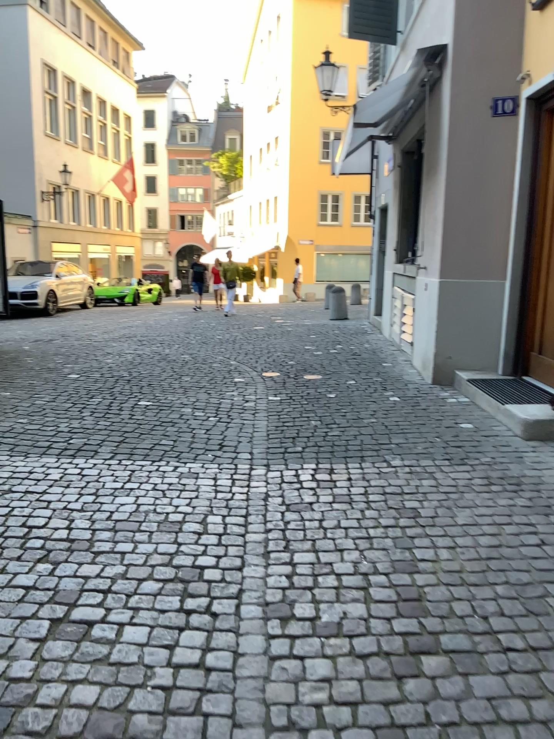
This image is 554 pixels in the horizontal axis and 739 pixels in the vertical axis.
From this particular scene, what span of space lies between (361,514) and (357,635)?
992mm

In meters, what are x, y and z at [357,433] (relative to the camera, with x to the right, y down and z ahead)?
(0.58, 0.51, 4.34)

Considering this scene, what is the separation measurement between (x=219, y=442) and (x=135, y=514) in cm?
125

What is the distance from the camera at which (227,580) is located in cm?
242

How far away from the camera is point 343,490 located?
3324 millimetres

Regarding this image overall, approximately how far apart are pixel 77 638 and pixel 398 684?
1.02 m

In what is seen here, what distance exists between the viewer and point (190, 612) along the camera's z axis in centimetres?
219

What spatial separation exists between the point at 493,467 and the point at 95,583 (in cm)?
233

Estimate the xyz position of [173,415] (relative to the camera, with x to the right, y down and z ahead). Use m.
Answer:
(-0.79, 0.42, 4.74)

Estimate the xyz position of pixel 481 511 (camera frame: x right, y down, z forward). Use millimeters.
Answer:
(1007, 731, 2998)

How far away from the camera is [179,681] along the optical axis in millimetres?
1831

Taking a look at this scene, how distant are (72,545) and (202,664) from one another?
3.16 ft

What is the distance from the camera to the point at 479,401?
496cm

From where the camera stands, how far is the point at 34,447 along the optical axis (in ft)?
12.8

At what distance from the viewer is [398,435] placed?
13.9ft

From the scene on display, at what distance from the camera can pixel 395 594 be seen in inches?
89.9

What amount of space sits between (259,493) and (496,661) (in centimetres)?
162

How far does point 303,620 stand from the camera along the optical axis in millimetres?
2146
